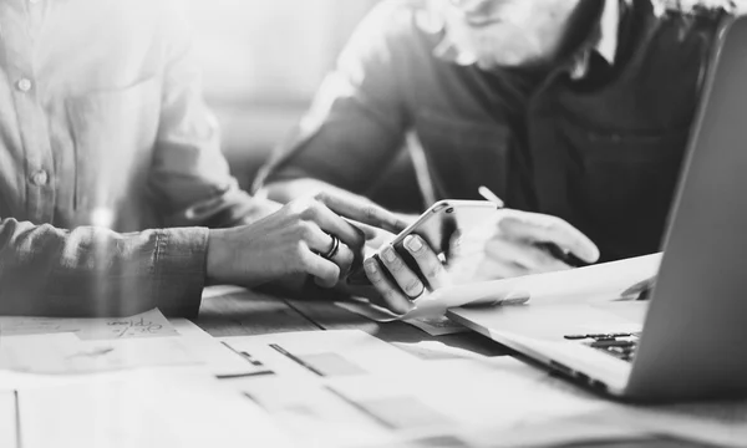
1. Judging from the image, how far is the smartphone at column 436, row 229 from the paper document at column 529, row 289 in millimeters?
99
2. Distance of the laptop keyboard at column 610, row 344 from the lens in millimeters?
951
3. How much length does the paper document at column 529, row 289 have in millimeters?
283
